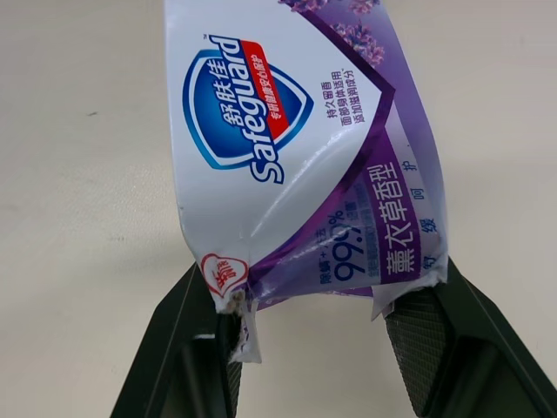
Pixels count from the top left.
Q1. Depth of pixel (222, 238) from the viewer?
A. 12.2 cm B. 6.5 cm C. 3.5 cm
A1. B.

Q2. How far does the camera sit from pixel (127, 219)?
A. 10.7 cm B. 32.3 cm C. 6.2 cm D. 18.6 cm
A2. A.

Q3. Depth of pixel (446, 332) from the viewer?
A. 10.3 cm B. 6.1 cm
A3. B.

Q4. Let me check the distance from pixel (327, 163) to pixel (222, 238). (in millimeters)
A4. 26 mm

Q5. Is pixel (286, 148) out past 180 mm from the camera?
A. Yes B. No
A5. B.

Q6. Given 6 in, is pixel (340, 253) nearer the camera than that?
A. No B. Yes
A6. B.

